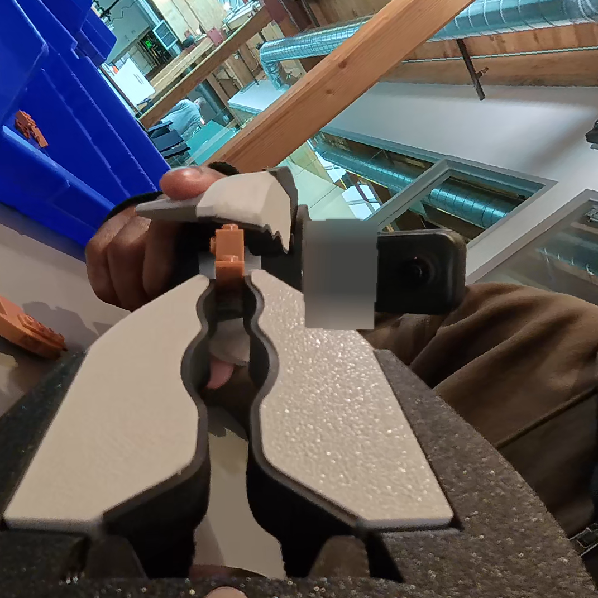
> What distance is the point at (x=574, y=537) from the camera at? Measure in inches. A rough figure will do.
About 11 inches.
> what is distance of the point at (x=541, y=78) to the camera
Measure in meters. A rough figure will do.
About 3.54 meters.
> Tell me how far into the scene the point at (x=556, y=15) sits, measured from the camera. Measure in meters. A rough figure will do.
About 2.26 meters.
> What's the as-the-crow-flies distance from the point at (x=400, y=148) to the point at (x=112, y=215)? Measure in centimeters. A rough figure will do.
About 409 centimeters.
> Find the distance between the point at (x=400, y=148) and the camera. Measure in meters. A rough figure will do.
About 4.06 meters.
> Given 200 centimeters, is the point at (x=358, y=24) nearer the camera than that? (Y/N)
N.
